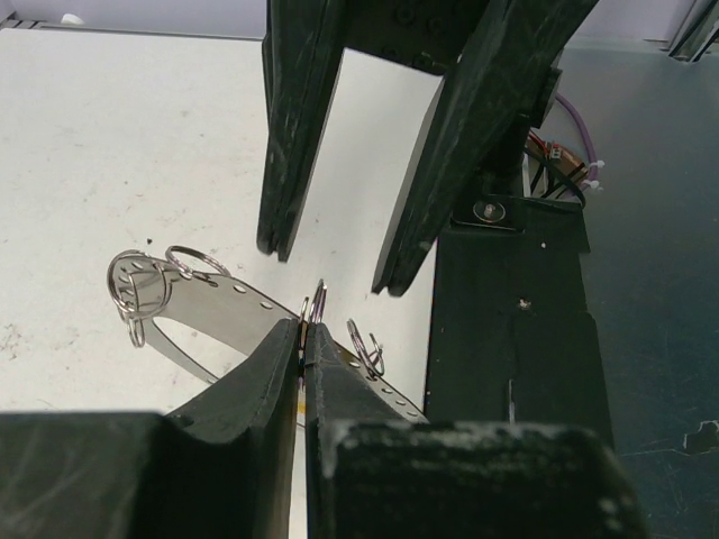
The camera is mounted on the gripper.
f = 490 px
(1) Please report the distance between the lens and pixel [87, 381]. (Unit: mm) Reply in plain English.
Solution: From where the picture was taken, pixel [87, 381] is about 373 mm away.
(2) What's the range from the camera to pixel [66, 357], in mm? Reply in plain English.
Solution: Along the camera's viewing axis, pixel [66, 357] is 386 mm out.
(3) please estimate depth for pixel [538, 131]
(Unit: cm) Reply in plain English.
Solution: The z-distance from the camera to pixel [538, 131] is 57.9 cm.
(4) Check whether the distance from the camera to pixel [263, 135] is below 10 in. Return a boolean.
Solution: false
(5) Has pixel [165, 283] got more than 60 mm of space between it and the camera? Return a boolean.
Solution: true
